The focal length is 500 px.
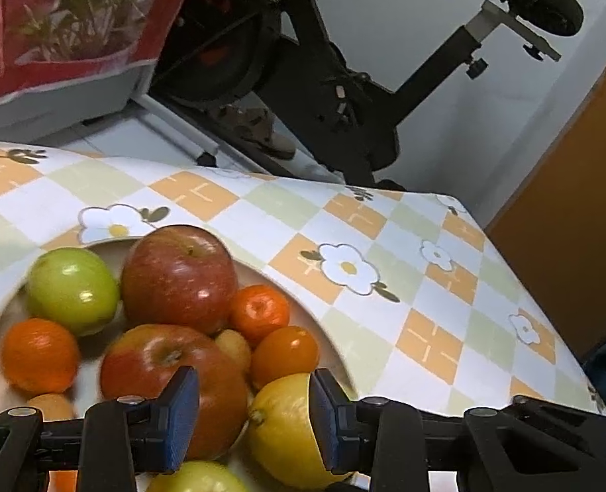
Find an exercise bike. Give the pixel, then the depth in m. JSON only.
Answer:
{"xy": [296, 33], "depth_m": 1.132}

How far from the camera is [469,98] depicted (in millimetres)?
1280

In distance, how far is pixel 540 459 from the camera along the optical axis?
8.0 cm

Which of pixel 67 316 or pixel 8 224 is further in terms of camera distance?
pixel 8 224

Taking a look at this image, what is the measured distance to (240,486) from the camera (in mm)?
182

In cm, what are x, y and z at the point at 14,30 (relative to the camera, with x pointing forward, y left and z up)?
(72.1, 50.7, 39.8)

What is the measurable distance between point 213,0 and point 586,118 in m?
0.916

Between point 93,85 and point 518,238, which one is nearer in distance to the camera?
point 518,238

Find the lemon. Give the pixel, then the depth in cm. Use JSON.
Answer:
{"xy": [286, 437], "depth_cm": 20.2}

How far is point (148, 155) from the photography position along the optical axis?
1.203 metres

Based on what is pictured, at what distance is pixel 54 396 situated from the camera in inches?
7.45

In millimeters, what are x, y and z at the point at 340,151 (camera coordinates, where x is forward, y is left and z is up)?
(1221, -94, 236)

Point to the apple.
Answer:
(163, 365)

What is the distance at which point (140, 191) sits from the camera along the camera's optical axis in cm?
35.6

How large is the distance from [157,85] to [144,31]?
0.260 meters

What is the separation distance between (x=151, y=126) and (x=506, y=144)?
98.8cm

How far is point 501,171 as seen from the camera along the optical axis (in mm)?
1329

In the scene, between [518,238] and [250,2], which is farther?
[250,2]

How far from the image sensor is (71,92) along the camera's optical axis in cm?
97.6

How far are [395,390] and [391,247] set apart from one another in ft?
0.530
